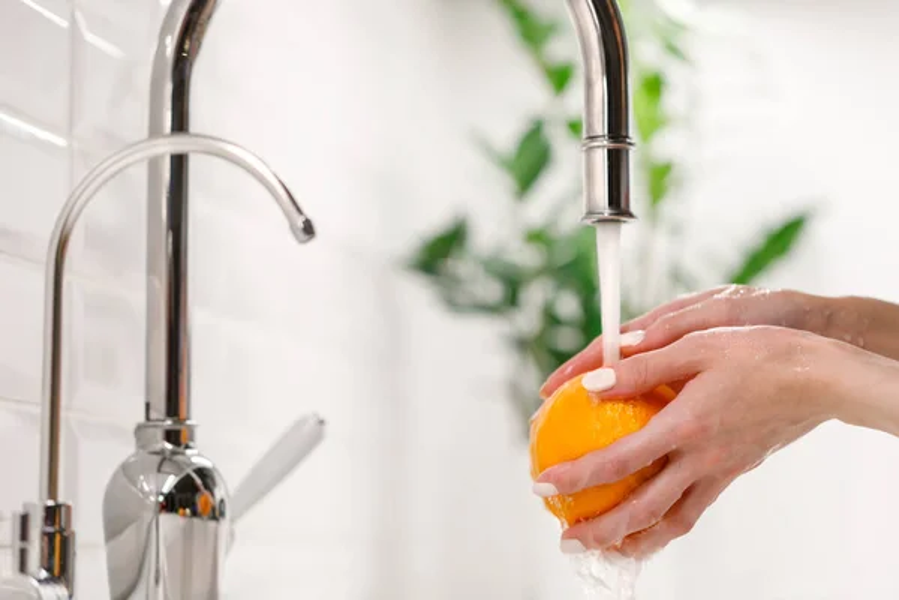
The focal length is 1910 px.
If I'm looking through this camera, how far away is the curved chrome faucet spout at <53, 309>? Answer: That's 93.1 centimetres.
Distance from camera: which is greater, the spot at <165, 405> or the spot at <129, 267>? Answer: The spot at <129, 267>.
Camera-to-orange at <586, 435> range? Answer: Maybe 98.3 centimetres.
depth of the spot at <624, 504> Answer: About 98.9 centimetres.
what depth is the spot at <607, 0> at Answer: That's 89.6 centimetres.
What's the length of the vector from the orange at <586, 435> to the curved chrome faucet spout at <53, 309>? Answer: They're about 27.7 centimetres apart.
